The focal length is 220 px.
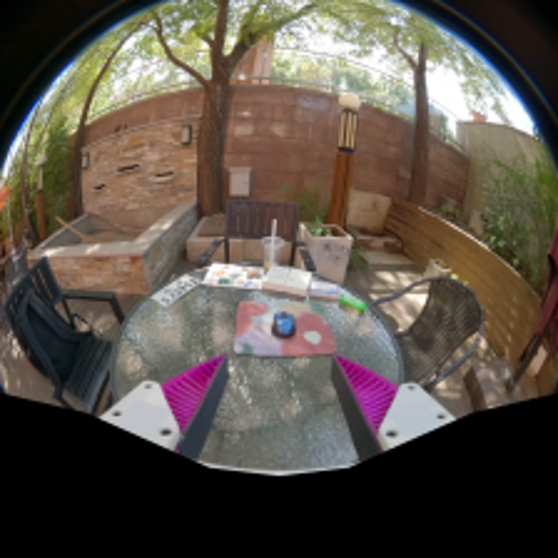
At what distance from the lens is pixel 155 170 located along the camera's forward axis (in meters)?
2.707

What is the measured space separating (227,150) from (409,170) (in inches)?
129.26

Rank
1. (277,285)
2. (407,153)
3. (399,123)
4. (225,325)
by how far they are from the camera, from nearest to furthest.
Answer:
(225,325) → (277,285) → (399,123) → (407,153)

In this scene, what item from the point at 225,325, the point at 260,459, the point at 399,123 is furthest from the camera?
the point at 399,123

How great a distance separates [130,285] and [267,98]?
319.5 centimetres

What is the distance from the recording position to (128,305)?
160.5cm

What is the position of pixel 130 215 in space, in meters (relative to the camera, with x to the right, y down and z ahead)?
(-2.568, -1.086, 2.998)

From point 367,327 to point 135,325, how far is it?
2.203 feet

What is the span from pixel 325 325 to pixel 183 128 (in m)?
3.277

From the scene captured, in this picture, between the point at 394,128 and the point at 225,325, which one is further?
the point at 394,128

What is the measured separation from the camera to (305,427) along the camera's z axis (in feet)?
1.110

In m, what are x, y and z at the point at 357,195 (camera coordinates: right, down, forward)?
(1.296, -1.375, 3.280)

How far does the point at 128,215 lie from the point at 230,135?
218.6 centimetres

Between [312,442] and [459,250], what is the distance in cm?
275.7

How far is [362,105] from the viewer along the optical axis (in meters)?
2.563

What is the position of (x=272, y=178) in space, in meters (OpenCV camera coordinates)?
(-0.106, -1.592, 3.214)

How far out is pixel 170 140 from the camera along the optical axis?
2.495 m

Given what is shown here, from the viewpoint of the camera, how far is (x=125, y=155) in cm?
244.4

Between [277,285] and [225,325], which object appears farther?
[277,285]

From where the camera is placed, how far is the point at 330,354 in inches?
19.82

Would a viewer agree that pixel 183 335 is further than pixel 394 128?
No

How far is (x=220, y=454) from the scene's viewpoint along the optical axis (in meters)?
0.271

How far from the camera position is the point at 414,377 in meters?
0.809
